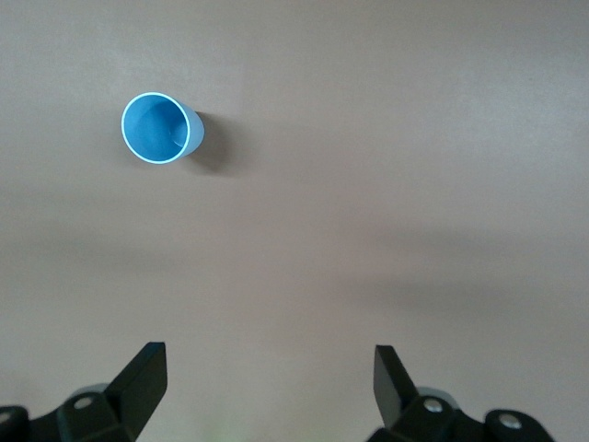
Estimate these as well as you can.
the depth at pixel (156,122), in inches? The camera is separated from pixel (156,122) by 18.5 inches.
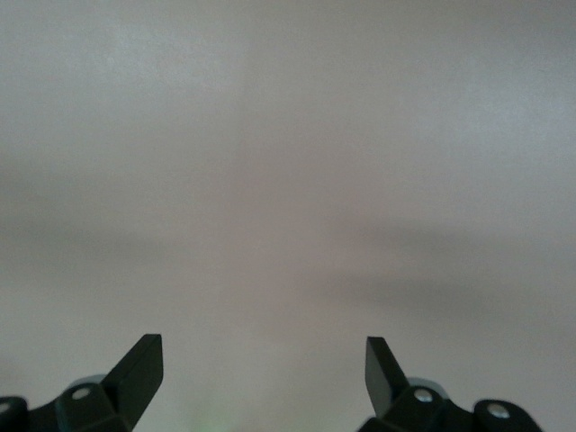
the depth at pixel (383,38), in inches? The camera is separated from pixel (383,38) by 17.5 inches.
